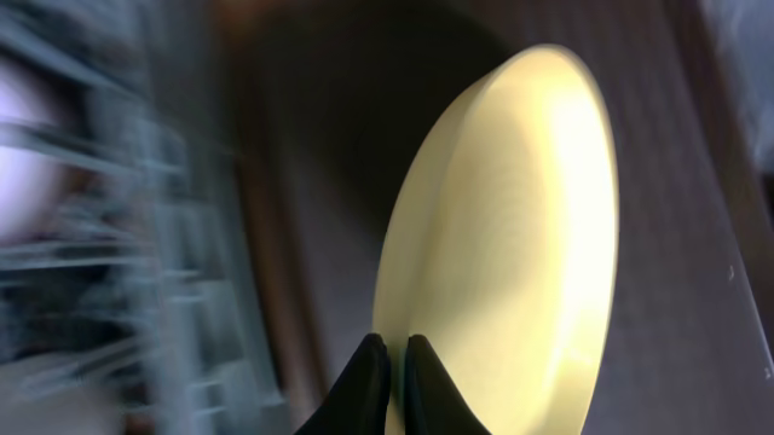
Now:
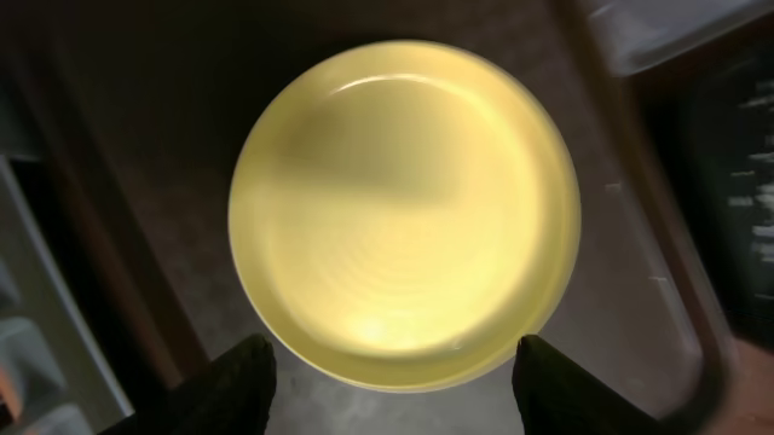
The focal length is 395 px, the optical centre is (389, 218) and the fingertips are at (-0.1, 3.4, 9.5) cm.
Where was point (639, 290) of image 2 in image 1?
[750, 388]
